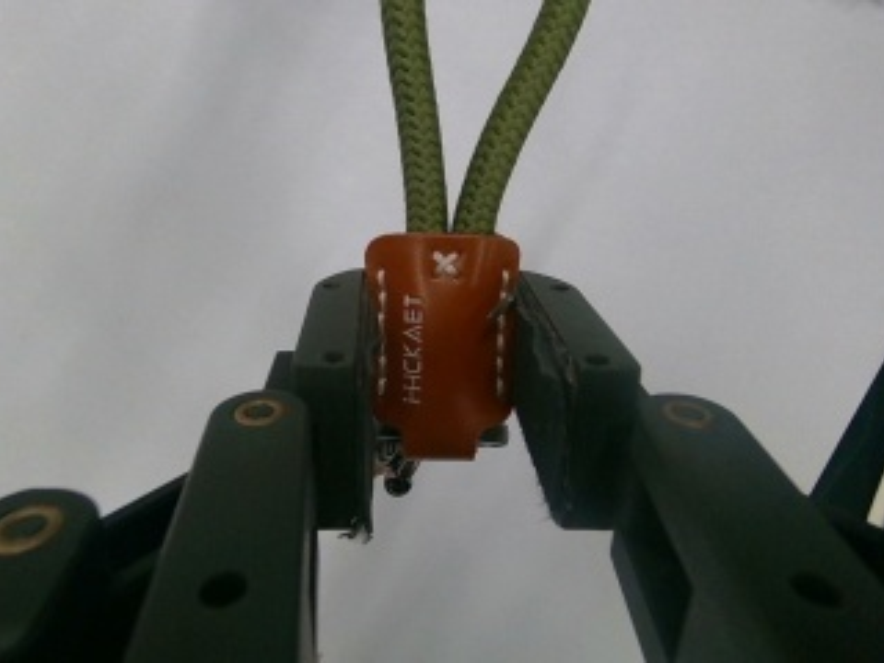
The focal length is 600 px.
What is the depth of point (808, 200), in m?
0.249
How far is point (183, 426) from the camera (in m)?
0.217
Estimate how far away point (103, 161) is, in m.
0.219
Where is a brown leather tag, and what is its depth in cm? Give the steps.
Position in the image: (440, 277)
Edges: (442, 236), (442, 457)
Apparent span = 457 − 236 = 221 px
Physical span ≈ 3.6 cm
Depth = focal length × physical span / apparent span = 600 × 3.6 / 221 = 9.8 cm
